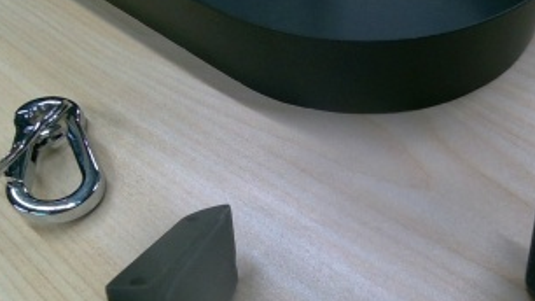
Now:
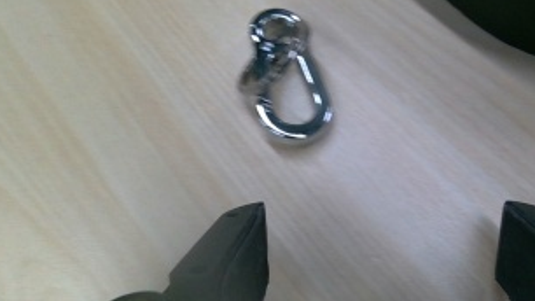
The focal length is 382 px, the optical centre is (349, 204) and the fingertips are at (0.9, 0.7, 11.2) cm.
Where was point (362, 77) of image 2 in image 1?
[143, 149]
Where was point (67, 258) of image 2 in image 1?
out of view
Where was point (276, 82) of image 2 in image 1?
[45, 164]
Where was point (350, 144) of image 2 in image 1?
[125, 213]
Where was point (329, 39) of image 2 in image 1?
[111, 120]
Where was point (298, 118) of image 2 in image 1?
[64, 193]
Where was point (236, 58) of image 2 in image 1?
[5, 147]
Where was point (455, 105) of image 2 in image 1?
[235, 161]
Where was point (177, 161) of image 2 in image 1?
out of view
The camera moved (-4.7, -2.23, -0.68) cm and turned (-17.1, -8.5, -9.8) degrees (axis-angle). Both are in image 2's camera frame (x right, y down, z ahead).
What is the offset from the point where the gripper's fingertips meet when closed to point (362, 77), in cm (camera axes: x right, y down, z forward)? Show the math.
Same point in image 1: (143, 149)
Lens distortion: small
Without the rotation = (143, 149) rotated by (17.1, 8.5, 9.8) degrees = (217, 0)
Parallax in x = 217 − 362 = -145 px
Pixels from centre = 217 − 349 = -132 px
Depth = (focal length × move right − pixels from centre × move ahead) ÷ parallax = (382 × (-4.7) − (-132) × (-0.68)) ÷ (-145) = (-1795.4 − 89.76) ÷ (-145) = -1885.16 ÷ (-145) = 13.0 cm
Right of the camera = (x − centre x) × depth ÷ focal length = (362 − 349) × 13.0 ÷ 382 = 0.4 cm
Down from the camera = (y − centre y) × depth ÷ focal length = (77 − 204) × 13.0 ÷ 382 = -4.3 cm
Offset = (right, down, depth) − fingertips = (0.4, -4.3, 13.0) − (0.9, 0.7, 11.2) = (-0.5, -5.0, 1.8) cm
Between the fingers? no
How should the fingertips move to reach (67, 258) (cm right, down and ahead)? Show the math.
Same point in image 1: out of view, so can't triangulate
Depth by eye ≈ 12.3 cm
Right of the camera = (x − centre x) × depth ÷ focal length = (67 − 349) × 12.3 ÷ 382 = -9.1 cm
Down from the camera = (y − centre y) × depth ÷ focal length = (258 − 204) × 12.3 ÷ 382 = 1.7 cm
Offset = (right, down, depth) − fingertips = (-9.1, 1.7, 12.3) − (0.9, 0.7, 11.2) = (-10.0, 1.0, 1.1) cm
Between the fingers? no
